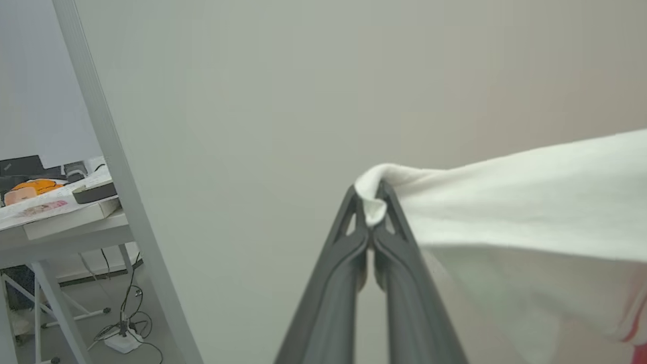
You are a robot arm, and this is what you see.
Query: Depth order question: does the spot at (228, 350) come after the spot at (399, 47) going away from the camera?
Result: yes
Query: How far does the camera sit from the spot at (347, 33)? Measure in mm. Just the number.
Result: 284
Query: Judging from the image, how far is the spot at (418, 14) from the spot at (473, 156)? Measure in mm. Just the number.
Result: 139
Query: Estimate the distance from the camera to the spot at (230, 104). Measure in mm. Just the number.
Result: 314
